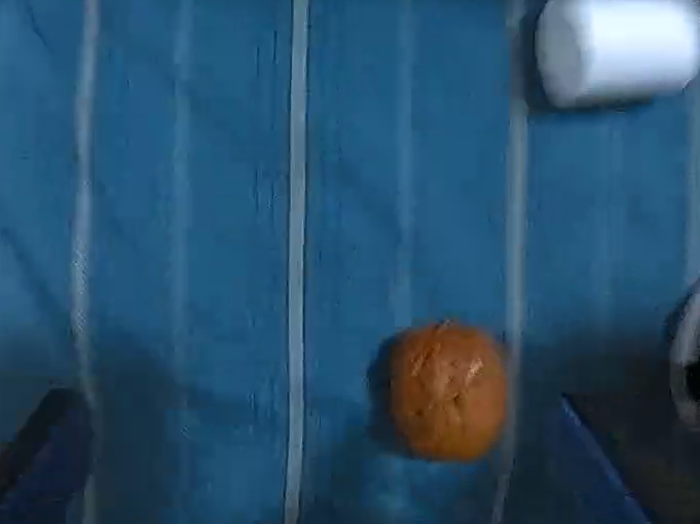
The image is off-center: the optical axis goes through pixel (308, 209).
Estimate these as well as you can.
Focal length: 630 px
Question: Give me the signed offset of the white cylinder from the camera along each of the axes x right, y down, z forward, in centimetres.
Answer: (8.3, -4.8, 15.2)

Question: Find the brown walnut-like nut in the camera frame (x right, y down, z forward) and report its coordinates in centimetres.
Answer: (3.5, 4.5, 15.8)

